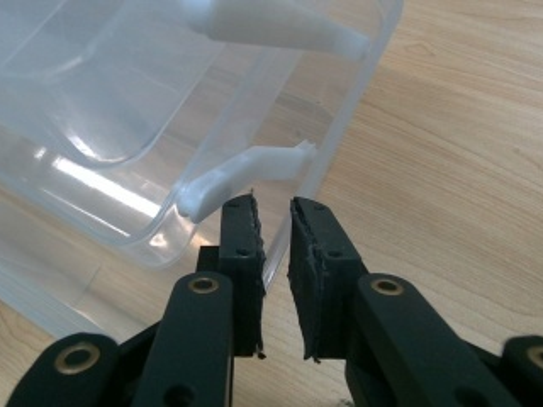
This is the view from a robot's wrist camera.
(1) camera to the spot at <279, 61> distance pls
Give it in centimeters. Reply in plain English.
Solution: The picture puts the spot at <279, 61> at a depth of 26.3 cm.
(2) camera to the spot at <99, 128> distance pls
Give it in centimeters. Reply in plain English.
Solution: The picture puts the spot at <99, 128> at a depth of 24.1 cm.
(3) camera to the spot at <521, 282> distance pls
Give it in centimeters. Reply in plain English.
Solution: The picture puts the spot at <521, 282> at a depth of 20.7 cm.
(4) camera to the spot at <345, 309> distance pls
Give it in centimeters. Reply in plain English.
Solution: The picture puts the spot at <345, 309> at a depth of 7.9 cm.
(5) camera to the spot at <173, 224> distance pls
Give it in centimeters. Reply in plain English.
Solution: The picture puts the spot at <173, 224> at a depth of 21.1 cm.
